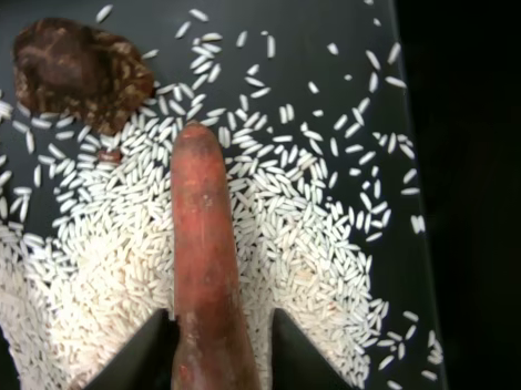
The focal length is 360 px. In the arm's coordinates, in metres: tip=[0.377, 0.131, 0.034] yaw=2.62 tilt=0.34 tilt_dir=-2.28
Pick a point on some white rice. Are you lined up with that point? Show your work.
White rice: at (108, 260)
Spot straight below the gripper: (218, 322)
Gap right in the image ≈ -0.039 m
Gap up in the image ≈ 0.006 m
Image right, in the arm's axes = (cos(yaw), sin(yaw)) = (cos(2.62), sin(2.62)) = (-0.867, 0.498)
Image up, in the arm's axes = (-sin(yaw), cos(yaw)) = (-0.498, -0.867)
Move = gap right × image right + gap up × image up = -0.039 × (-0.867, 0.498) + 0.006 × (-0.498, -0.867) = (0.031, -0.025) m
Goal = tip + move = (0.377, 0.131) + (0.031, -0.025) = (0.408, 0.106) m
Length of the move = √(0.031² + (-0.025)²) = 0.040 m
Lined up (within 0.02 m)? 0.040 ≥ 0.02, so no
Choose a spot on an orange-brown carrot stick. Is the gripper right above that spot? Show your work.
Orange-brown carrot stick: at (204, 232)
Spot straight below the gripper: (218, 322)
Gap right in the image ≈ -0.004 m
Gap up in the image ≈ 0.022 m
Image right, in the arm's axes = (cos(yaw), sin(yaw)) = (cos(2.62), sin(2.62)) = (-0.867, 0.498)
Image up, in the arm's axes = (-sin(yaw), cos(yaw)) = (-0.498, -0.867)
Move = gap right × image right + gap up × image up = -0.004 × (-0.867, 0.498) + 0.022 × (-0.498, -0.867) = (-0.007, -0.021) m
Goal = tip + move = (0.377, 0.131) + (-0.007, -0.021) = (0.370, 0.110) m
Length of the move = √((-0.007)² + (-0.021)²) = 0.022 m
Lined up (within 0.02 m)? 0.022 ≥ 0.02, so no
